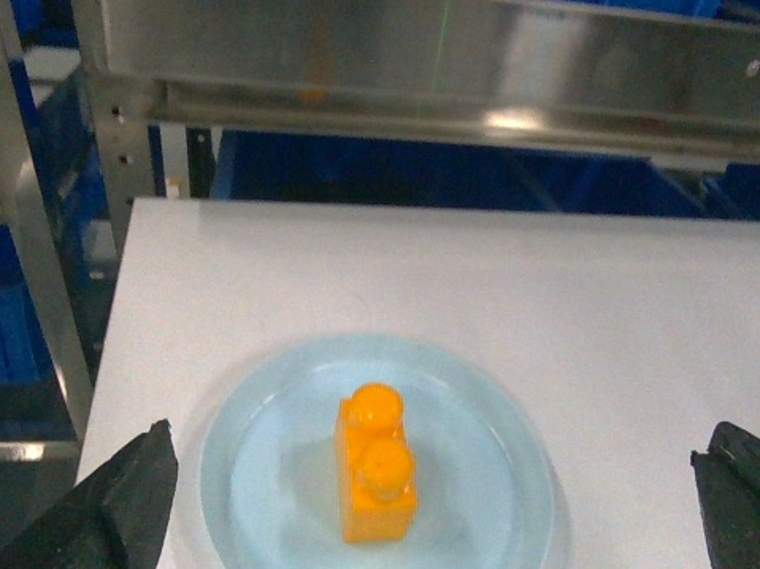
Query: Give me the fingertip distance to the orange-yellow stepped brick.
Result: Roughly 19.1 cm.
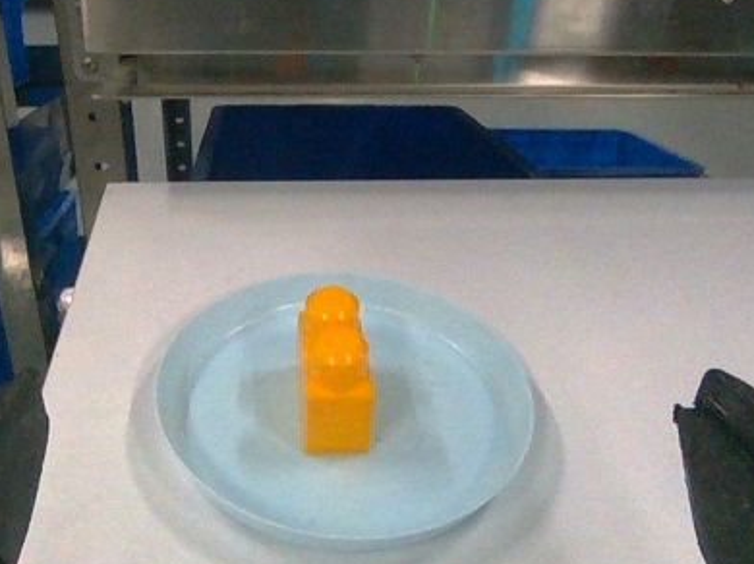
Query: Give me the fingertip distance to the orange-yellow stepped brick at x=335, y=352.
Result: Roughly 23.9 cm.
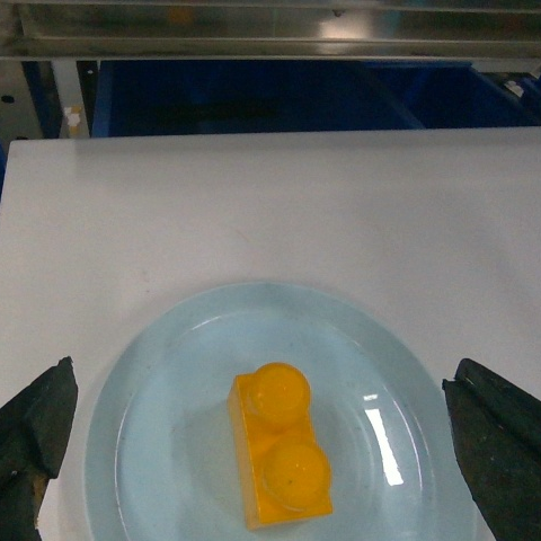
Query: Give me the fingertip distance to the orange-yellow stepped brick.
Result: Roughly 8.5 cm.
